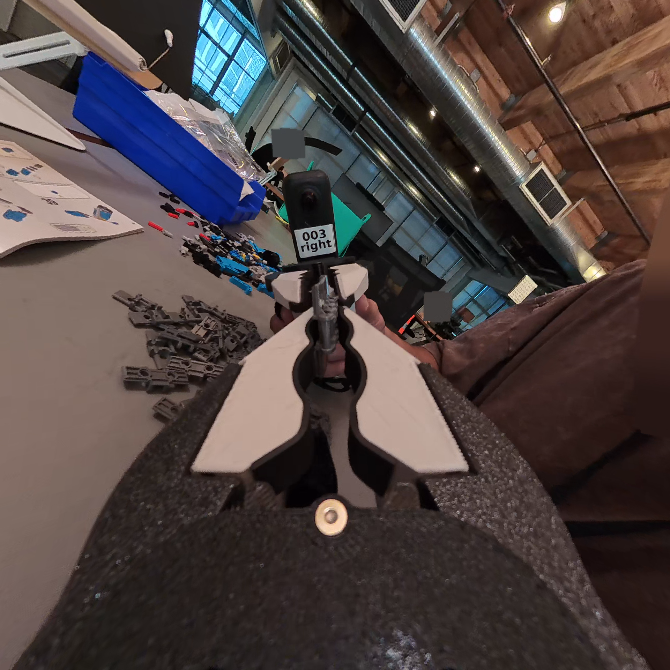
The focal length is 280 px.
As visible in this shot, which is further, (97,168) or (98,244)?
(97,168)

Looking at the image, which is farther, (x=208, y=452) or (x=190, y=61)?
(x=190, y=61)

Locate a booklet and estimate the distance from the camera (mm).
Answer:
[47, 203], 237 mm

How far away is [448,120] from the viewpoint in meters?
3.324

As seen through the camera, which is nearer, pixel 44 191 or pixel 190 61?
pixel 44 191

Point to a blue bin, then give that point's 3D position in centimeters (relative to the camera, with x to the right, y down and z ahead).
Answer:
(156, 130), at (-29.4, -33.6, 46.2)

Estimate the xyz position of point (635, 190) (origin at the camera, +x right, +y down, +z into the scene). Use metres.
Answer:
(3.127, -1.503, 2.928)

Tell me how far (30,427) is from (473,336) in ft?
1.615

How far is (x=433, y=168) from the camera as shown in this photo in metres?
4.886

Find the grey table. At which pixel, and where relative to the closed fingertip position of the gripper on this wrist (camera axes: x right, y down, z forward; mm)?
(54,362), offset (-148, 29, -5)

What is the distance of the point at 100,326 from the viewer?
0.185m

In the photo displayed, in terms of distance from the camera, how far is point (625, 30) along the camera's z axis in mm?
2260

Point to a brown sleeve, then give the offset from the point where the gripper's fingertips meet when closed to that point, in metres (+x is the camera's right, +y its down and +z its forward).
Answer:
[543, 362], offset (0.256, 0.048, 0.192)

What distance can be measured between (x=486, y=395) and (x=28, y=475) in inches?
16.98

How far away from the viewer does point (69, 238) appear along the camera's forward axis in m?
0.216

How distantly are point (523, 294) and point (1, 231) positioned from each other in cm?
417.1

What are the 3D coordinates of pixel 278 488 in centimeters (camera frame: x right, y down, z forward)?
(-1.4, 3.9, 7.2)

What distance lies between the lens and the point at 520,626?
4.0 cm

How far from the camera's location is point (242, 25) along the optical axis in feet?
16.089

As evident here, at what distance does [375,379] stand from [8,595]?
132mm

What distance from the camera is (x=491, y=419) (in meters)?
0.349
